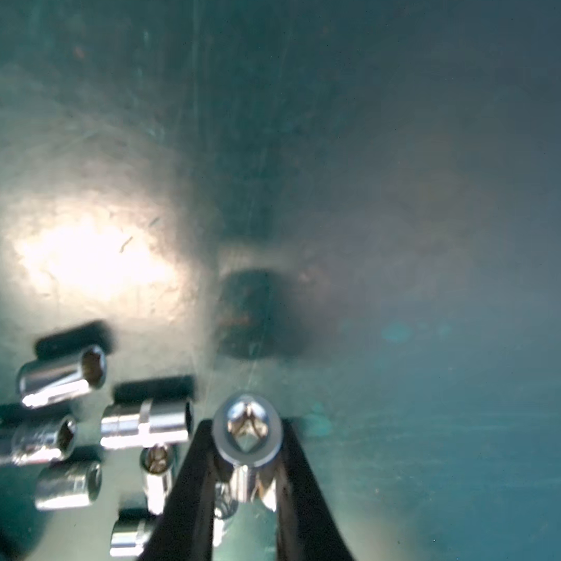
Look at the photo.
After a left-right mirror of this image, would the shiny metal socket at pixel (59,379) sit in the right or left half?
right
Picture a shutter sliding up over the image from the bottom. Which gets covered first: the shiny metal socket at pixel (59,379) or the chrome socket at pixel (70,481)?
the chrome socket
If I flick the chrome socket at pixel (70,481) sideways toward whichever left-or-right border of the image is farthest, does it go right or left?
right
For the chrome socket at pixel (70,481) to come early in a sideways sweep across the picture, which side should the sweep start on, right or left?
left
